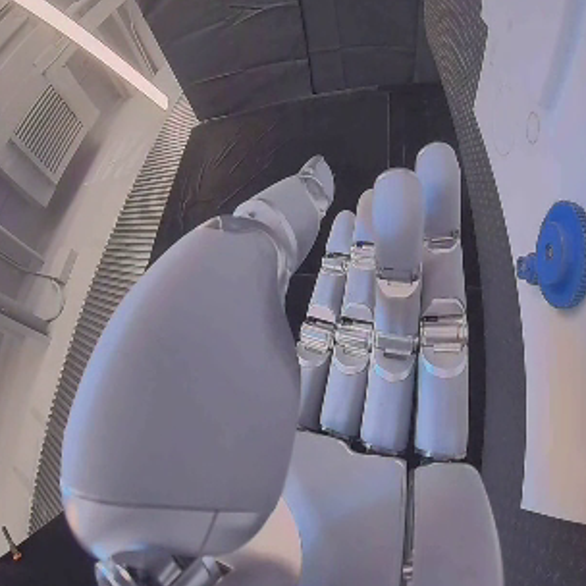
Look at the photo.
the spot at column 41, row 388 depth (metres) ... 0.94
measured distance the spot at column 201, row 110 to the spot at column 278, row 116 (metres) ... 0.51
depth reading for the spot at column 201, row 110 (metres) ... 1.26
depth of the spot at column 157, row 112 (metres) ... 1.55
